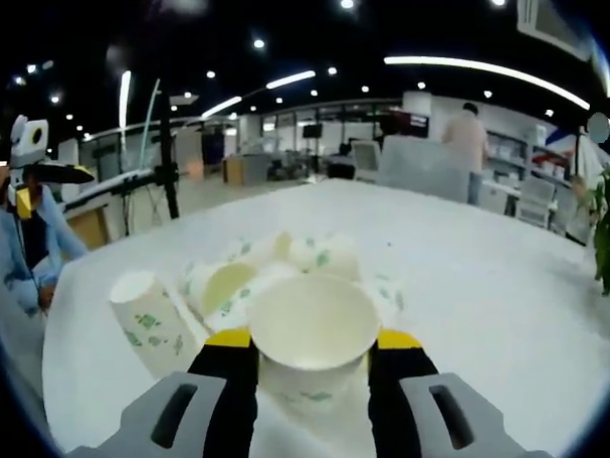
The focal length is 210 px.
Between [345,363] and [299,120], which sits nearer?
[345,363]

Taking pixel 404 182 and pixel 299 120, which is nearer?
pixel 404 182

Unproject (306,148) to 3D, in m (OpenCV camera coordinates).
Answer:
(0.019, -2.197, 5.542)

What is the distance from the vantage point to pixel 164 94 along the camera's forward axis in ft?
1.513

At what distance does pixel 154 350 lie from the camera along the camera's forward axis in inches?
4.70

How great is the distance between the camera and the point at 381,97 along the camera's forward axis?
14.776ft

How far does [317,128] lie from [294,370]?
4.903 meters

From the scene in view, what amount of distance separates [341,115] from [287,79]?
1961 millimetres

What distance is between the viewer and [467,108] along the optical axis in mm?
1515

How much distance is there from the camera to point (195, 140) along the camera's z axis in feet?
17.250

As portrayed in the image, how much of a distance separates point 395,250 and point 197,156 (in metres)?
6.440

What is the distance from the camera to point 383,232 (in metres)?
0.430

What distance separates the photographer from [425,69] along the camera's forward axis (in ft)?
9.586

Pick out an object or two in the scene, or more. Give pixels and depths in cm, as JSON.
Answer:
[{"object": "worktop", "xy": [481, 282], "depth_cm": 24.1}, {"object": "open paper cup", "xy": [314, 337], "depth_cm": 8.7}]

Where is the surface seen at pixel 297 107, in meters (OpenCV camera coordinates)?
(-0.212, -3.334, 5.169)

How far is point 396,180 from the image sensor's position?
94.4cm

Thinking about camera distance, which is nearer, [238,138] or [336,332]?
[336,332]

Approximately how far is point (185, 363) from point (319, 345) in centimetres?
15.0
